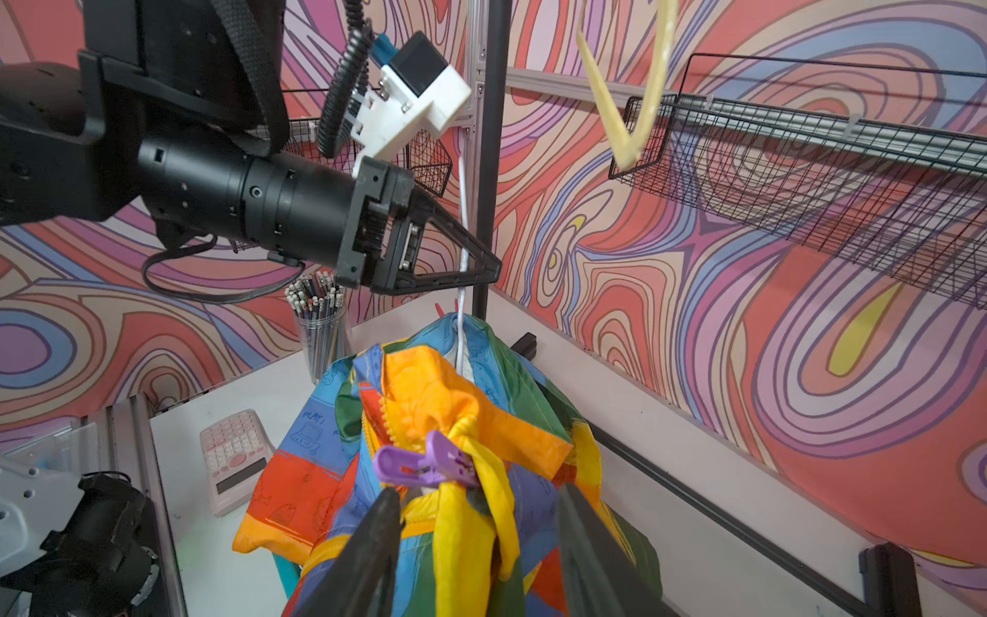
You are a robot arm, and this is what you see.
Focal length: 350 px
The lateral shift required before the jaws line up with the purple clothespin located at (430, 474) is 0.018 metres left.
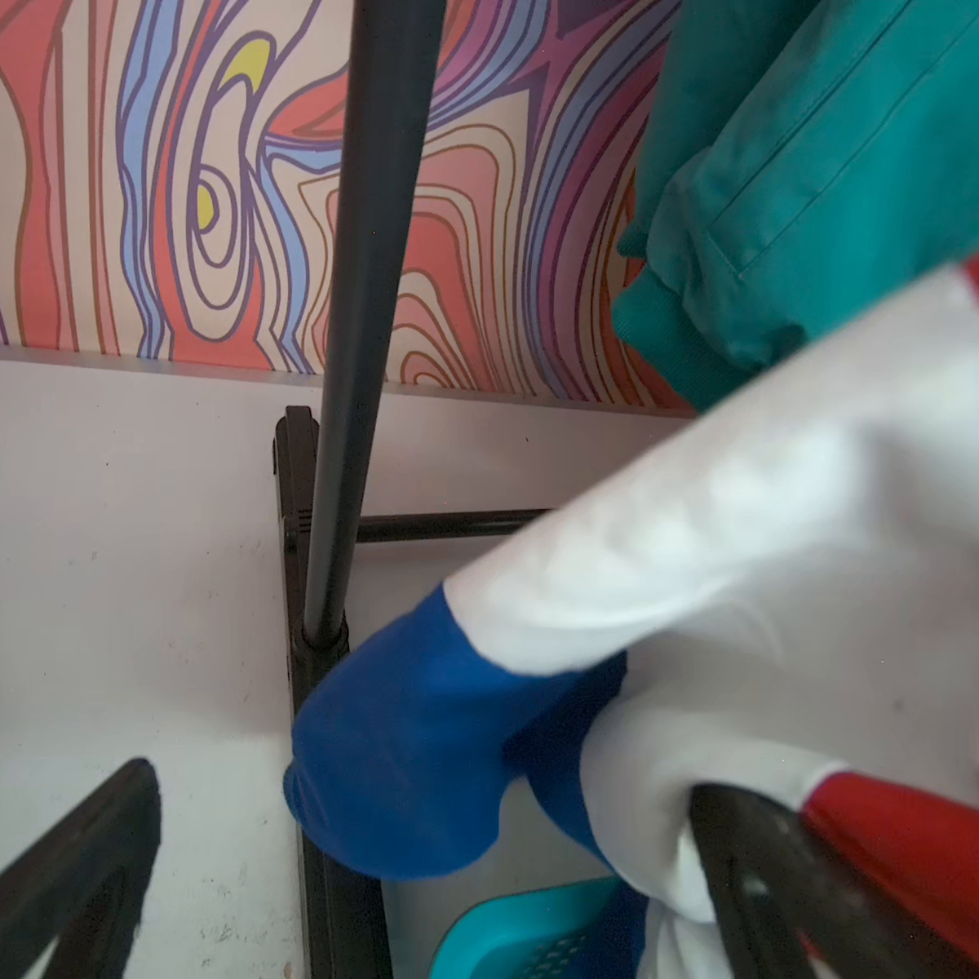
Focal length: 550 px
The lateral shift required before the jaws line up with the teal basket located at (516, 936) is 0.035 metres right.
